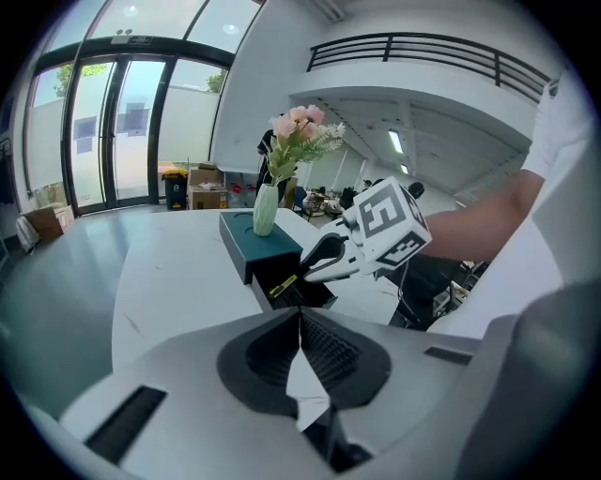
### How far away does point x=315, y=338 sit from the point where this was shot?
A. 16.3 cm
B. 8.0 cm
B.

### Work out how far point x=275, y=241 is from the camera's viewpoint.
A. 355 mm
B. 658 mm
A.

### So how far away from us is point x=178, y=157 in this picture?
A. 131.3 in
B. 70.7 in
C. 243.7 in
B.

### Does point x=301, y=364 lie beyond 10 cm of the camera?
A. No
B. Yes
B.

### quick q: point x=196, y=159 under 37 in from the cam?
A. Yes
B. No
B.

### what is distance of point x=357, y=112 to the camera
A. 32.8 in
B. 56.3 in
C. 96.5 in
C.

